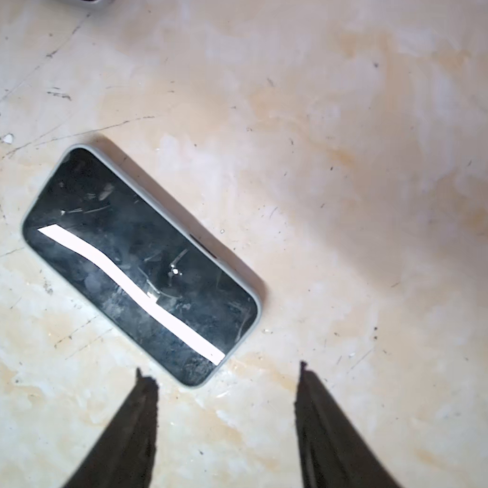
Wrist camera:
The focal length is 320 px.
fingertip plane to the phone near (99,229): 109mm
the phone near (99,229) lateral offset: 75mm to the left
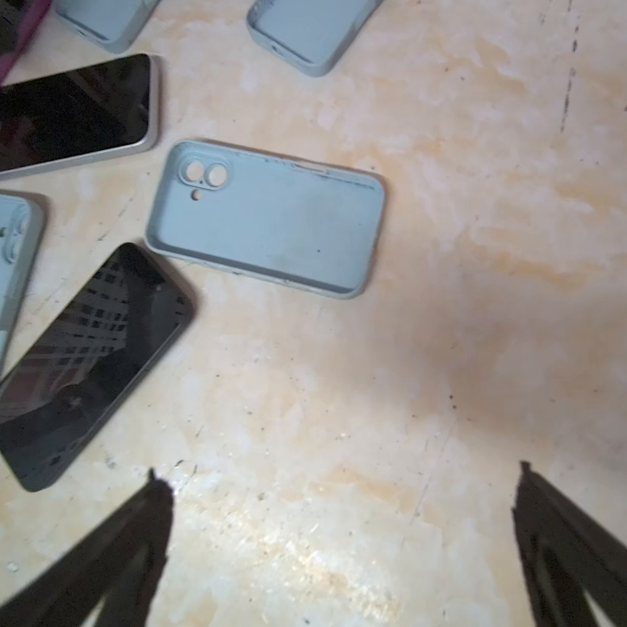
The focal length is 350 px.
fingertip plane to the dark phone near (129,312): 136mm
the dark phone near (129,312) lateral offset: 133mm to the left
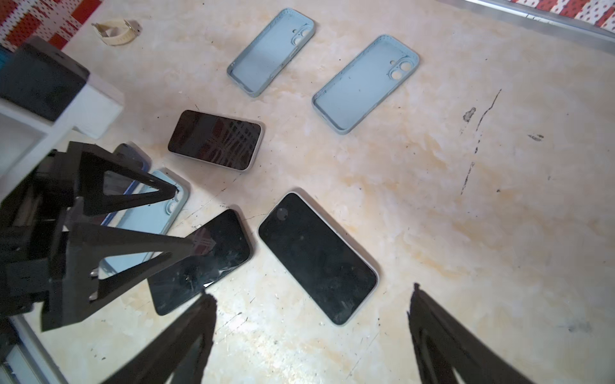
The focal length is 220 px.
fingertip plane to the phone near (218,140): 253mm
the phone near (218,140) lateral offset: 134mm to the left
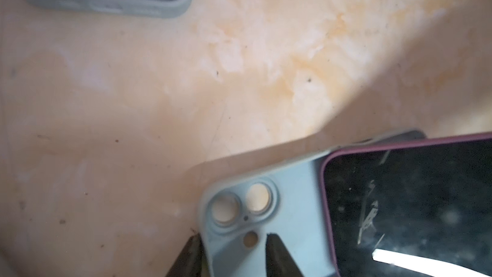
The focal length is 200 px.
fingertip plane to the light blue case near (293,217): 15mm
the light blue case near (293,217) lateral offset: 32mm to the right
